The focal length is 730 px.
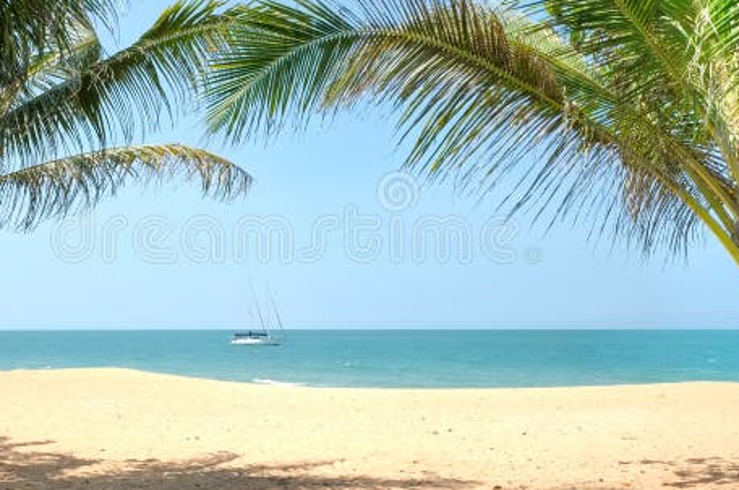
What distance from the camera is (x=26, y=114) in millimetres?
6372

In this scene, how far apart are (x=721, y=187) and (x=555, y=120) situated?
4.00ft

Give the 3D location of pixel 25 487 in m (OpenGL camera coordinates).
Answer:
(-3.16, -2.22, -6.53)

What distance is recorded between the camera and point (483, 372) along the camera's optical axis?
43.3 metres

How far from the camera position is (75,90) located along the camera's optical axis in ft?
21.0

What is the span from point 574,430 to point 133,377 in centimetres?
1111

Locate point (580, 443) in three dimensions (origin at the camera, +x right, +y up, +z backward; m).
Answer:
(2.62, -2.48, -9.63)

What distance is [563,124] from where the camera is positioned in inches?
204

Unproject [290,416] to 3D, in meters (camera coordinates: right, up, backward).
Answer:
(-1.38, -2.93, -12.67)

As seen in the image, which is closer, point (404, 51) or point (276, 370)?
point (404, 51)

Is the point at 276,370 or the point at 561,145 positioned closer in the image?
the point at 561,145

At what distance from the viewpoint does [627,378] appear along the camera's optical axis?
38771 millimetres

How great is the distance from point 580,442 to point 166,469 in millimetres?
5249

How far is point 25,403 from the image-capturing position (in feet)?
43.6

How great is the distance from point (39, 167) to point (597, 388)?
1325 cm

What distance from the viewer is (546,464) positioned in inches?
324

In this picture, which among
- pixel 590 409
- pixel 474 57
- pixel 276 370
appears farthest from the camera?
pixel 276 370

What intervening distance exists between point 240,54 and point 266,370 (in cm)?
3908

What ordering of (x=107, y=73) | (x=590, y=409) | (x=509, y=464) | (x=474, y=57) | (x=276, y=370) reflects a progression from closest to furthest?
(x=474, y=57) < (x=107, y=73) < (x=509, y=464) < (x=590, y=409) < (x=276, y=370)

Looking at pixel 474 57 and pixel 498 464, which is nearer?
pixel 474 57

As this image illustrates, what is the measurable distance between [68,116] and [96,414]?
7038mm

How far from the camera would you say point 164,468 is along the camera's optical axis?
7.77 m

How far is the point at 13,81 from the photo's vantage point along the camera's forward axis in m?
5.91
